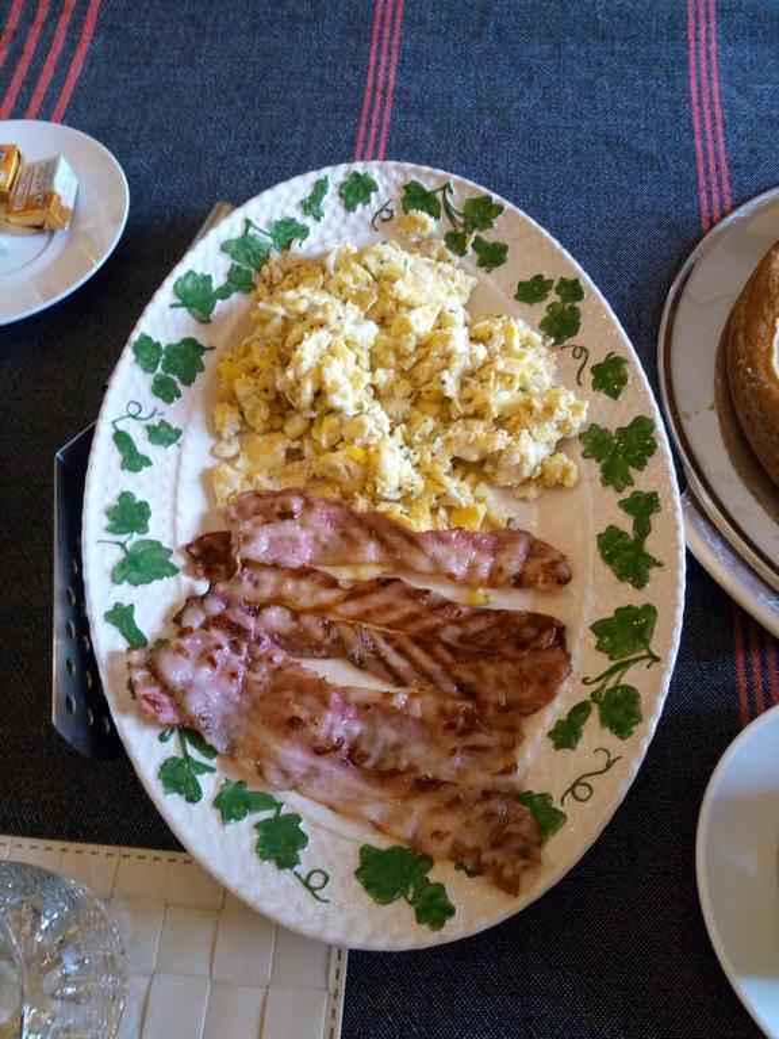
Is the oval serving platter at x=593, y=606 small enough across to fit a 20 cm opening?
[a] Yes
[b] No

b

width of the grilled bacon at x=352, y=747?
[a] 2.7 cm
[b] 5.2 cm

b

Does the gold foil butter pack at x=43, y=195 measure wider than 1.9 cm across?
[a] Yes
[b] No

a

nearer the camera? the grilled bacon at x=352, y=747 or the gold foil butter pack at x=43, y=195
[a] the gold foil butter pack
[b] the grilled bacon

b

The gold foil butter pack at x=43, y=195 and the grilled bacon at x=352, y=747: distance?
[a] 15.3 cm
[b] 32.9 cm

b

What does the grilled bacon at x=352, y=747 measure lengthwise?
[a] 56.5 cm
[b] 32.4 cm
[c] 18.5 cm
[d] 98.6 cm

c

What's the distance to the oval serving platter at x=593, y=606 from the camera position?
[a] 23.2 cm
[b] 42.5 cm

b

